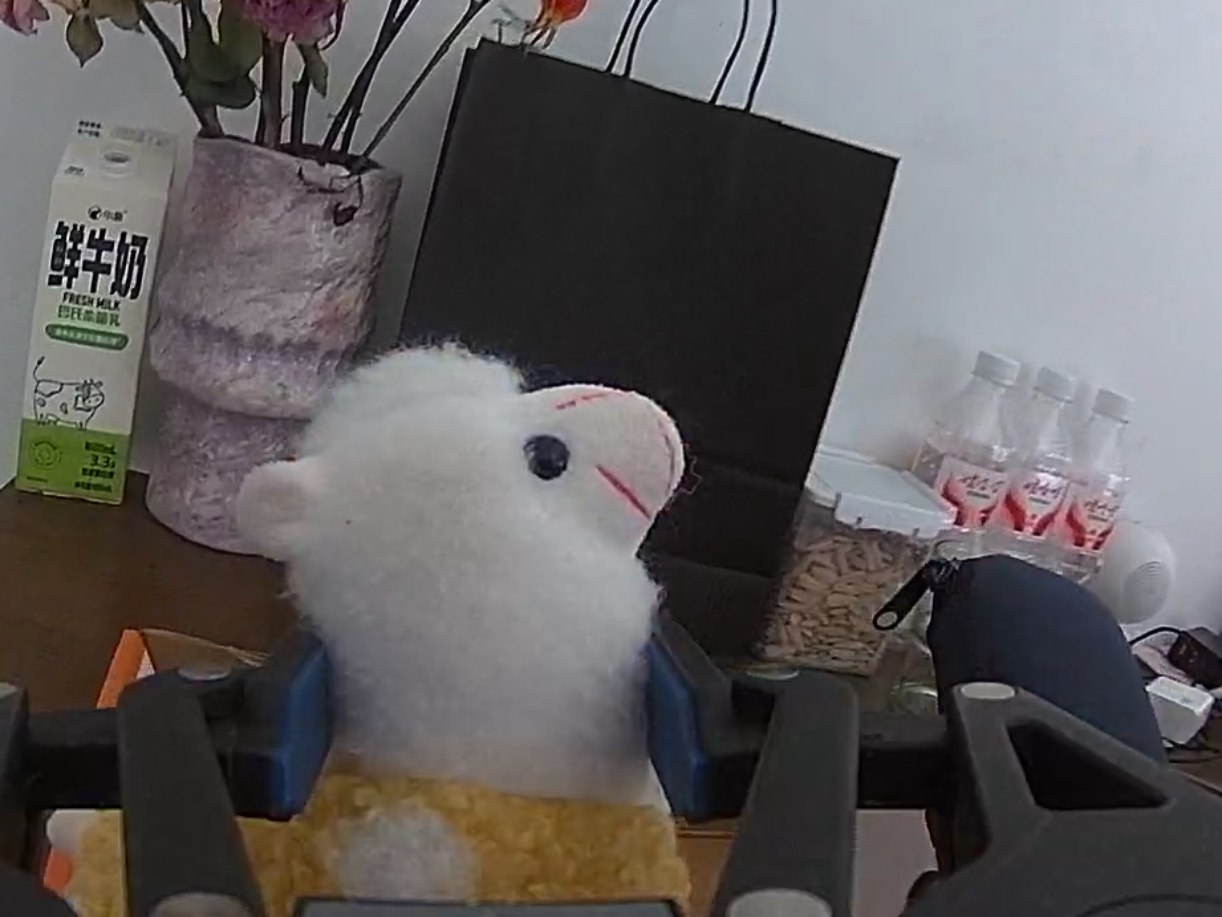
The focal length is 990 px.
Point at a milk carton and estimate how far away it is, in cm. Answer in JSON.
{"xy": [98, 260], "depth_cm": 54.7}
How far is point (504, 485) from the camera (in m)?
0.135
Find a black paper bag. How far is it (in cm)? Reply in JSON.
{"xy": [621, 230], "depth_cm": 54.2}
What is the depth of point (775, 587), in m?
0.581
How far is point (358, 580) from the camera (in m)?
0.132
